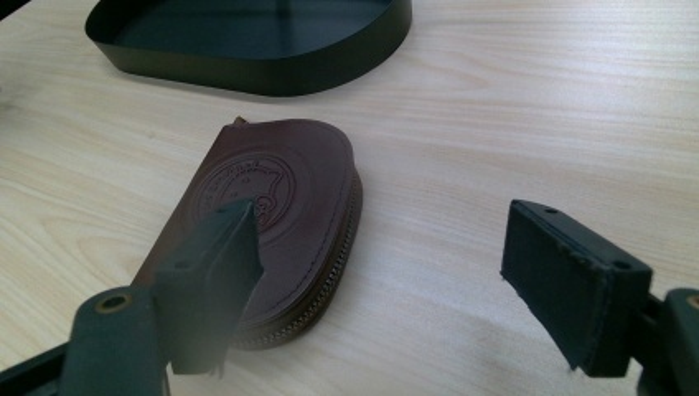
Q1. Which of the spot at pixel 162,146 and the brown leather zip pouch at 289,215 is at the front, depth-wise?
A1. brown leather zip pouch at 289,215

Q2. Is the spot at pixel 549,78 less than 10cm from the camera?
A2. nope

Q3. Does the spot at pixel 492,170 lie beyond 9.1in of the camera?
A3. nope

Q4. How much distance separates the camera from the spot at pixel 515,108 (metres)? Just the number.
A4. 0.191

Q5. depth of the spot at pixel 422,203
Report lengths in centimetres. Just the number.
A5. 17.1

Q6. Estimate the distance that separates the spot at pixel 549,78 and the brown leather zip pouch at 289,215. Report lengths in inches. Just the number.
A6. 6.4

